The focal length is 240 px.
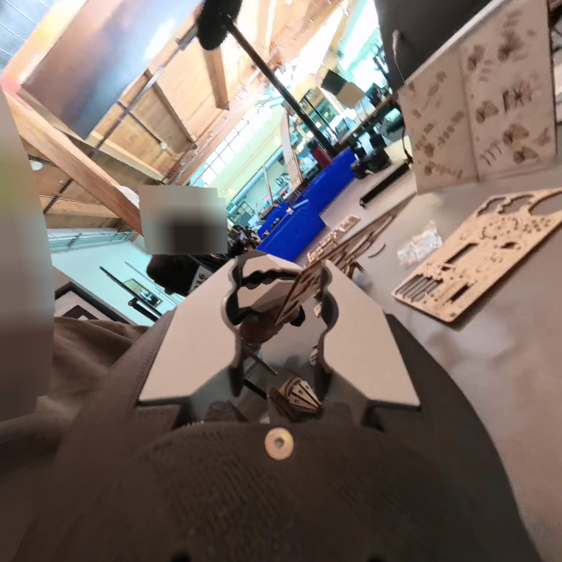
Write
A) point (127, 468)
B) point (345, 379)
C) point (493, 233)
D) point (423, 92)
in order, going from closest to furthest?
point (127, 468) < point (345, 379) < point (493, 233) < point (423, 92)

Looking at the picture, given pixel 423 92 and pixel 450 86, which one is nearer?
pixel 450 86

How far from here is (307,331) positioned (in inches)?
15.53

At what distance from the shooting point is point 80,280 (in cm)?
377.4

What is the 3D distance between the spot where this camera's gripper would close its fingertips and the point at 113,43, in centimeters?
286.7

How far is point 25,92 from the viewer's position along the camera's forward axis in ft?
6.171

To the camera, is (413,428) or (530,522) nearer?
(413,428)

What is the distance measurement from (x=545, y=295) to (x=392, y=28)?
0.459 meters

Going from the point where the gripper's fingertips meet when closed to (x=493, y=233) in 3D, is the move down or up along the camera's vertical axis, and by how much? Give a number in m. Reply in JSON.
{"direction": "up", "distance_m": 0.034}

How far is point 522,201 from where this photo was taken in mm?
246

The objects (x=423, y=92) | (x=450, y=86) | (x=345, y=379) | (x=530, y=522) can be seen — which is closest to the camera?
(x=345, y=379)

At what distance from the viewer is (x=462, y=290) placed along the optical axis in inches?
8.79

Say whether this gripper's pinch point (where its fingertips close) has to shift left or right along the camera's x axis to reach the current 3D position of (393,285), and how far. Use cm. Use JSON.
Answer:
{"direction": "right", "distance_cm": 14.8}

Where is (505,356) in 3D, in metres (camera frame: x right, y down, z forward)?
(0.156, 0.052, 0.164)

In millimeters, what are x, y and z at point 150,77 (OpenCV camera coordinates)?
(-1911, -2969, 3439)

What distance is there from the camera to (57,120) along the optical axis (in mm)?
2467

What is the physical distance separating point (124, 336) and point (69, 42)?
8.996 feet

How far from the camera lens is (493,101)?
27.0 centimetres

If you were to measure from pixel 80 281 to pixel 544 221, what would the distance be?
4.957 metres

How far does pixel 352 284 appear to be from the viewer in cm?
10.8

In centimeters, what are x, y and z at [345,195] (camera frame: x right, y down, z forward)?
(24.2, -32.2, 88.5)

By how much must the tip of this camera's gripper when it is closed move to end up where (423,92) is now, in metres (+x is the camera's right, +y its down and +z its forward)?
(0.202, -0.252, 0.181)

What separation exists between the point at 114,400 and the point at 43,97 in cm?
298.7

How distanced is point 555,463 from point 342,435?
0.151 m

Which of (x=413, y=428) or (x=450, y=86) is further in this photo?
(x=450, y=86)

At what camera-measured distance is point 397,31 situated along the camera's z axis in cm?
36.2

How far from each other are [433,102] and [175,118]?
19.639ft
